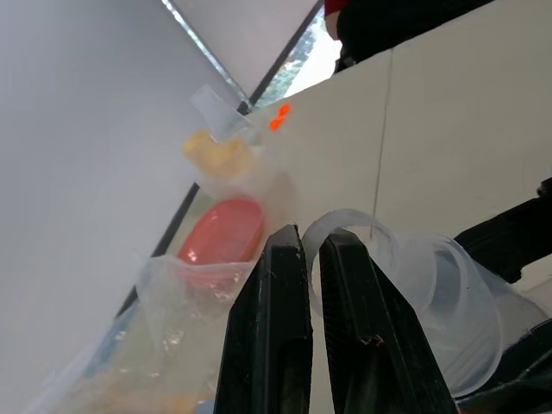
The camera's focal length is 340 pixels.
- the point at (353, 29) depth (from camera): 810 mm.
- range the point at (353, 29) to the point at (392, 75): 346 mm.
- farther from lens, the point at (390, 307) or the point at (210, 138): The point at (210, 138).
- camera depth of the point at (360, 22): 792 mm.
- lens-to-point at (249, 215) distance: 469 mm.
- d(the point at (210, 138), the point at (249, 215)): 152 mm.
